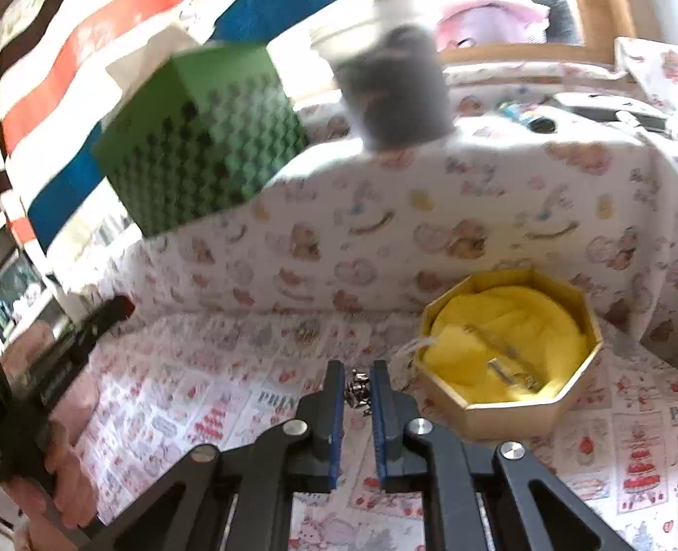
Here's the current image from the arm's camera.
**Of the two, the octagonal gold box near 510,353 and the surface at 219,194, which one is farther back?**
The surface at 219,194.

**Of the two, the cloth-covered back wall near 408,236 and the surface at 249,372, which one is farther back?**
The surface at 249,372.

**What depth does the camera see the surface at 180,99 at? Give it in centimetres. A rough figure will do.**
Approximately 16 centimetres.

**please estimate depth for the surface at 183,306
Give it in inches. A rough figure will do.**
Approximately 16 inches.

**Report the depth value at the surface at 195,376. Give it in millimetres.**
Approximately 288 millimetres.

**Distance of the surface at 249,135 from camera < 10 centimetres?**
Nope.

